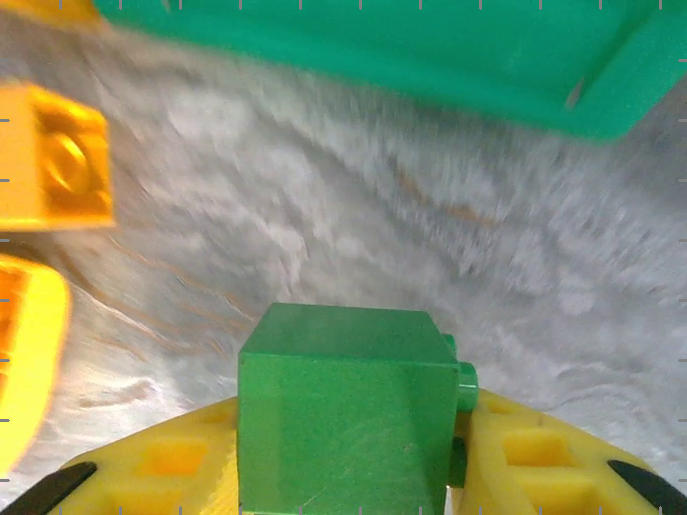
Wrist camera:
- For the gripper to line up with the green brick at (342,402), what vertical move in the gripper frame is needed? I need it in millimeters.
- Up: 19 mm.
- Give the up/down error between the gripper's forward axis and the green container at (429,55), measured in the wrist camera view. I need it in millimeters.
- Up: 73 mm.
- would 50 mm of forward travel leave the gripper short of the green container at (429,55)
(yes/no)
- No.
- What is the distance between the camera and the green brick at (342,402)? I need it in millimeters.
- Approx. 72 mm.
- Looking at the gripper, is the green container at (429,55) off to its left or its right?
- Right.
